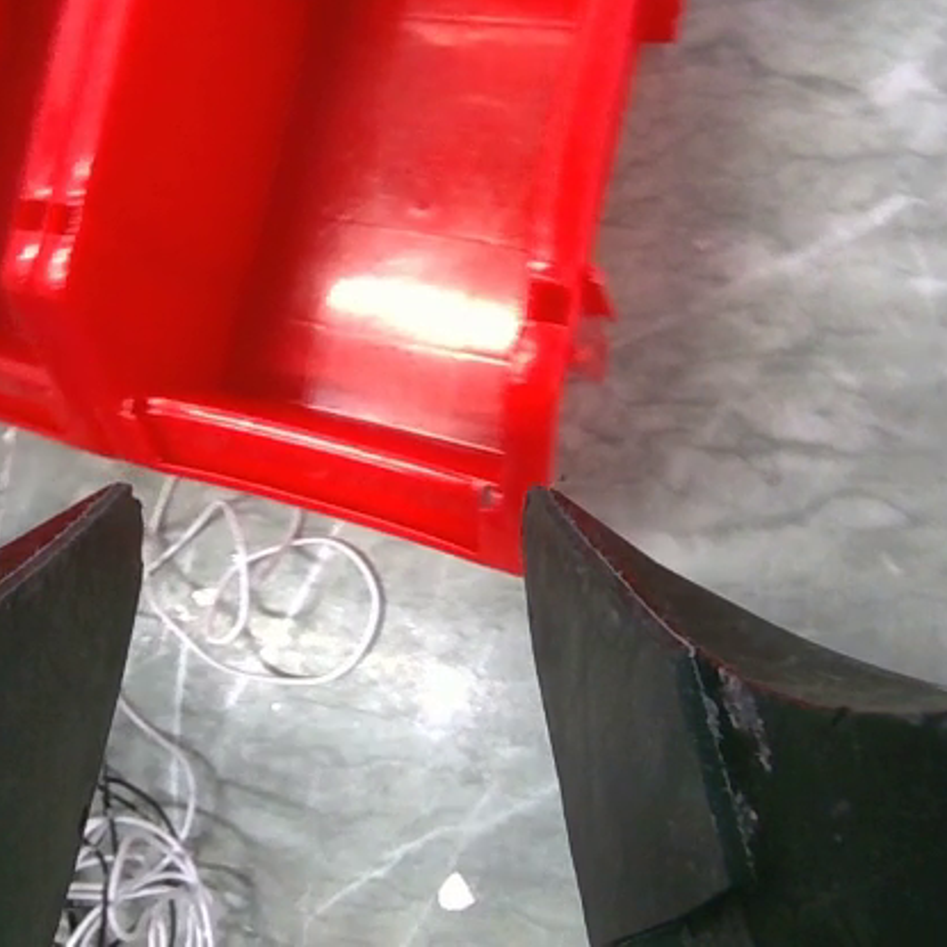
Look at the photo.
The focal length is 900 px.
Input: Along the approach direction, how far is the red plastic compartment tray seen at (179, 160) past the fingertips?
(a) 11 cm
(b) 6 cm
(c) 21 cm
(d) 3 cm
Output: (a)
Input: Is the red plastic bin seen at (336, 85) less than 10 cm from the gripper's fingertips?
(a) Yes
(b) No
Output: (b)
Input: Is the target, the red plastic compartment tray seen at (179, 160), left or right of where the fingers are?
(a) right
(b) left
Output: (b)
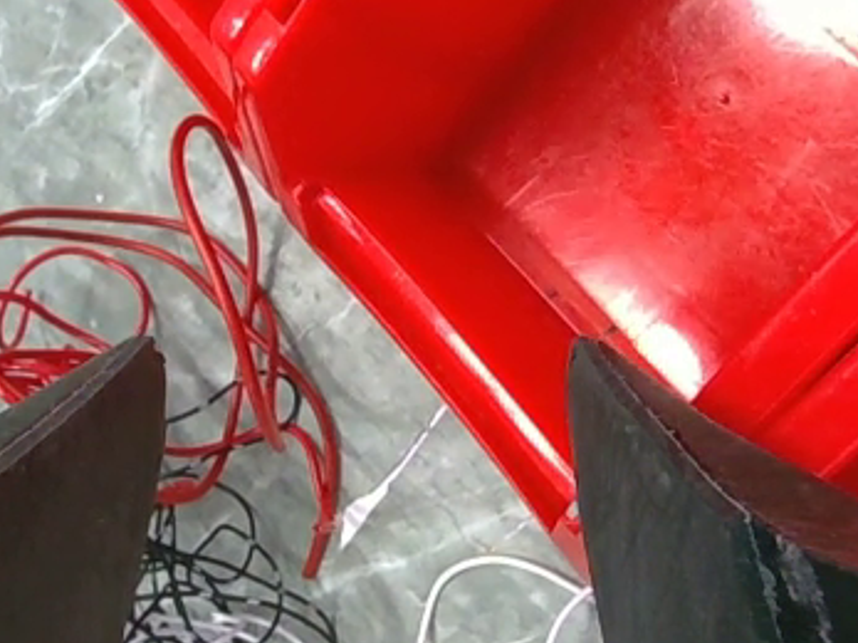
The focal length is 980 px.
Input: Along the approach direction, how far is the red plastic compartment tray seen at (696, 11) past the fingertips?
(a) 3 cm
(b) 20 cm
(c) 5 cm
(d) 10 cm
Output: (d)
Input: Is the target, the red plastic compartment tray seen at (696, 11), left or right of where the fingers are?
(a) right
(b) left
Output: (a)
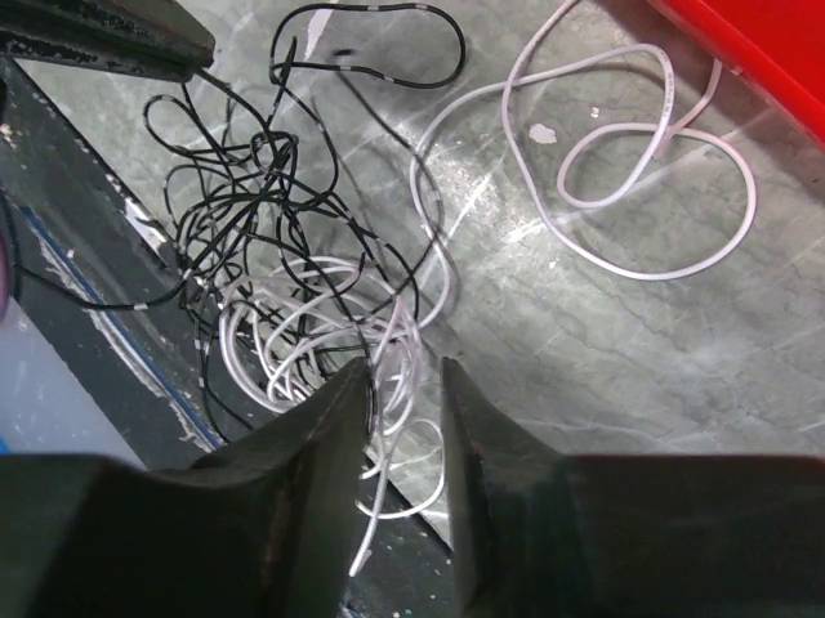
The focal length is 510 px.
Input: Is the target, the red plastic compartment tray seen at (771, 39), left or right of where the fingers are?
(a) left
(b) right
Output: (b)
